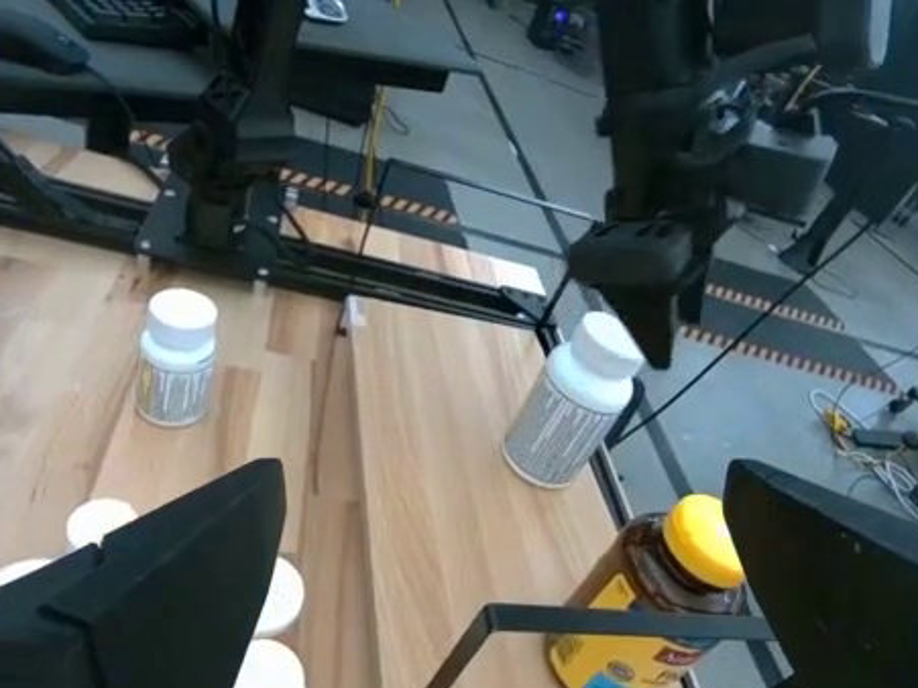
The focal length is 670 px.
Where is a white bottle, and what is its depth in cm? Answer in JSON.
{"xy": [581, 395], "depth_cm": 46.5}
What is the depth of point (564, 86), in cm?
537.3
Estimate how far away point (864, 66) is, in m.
0.286
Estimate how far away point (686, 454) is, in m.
2.194
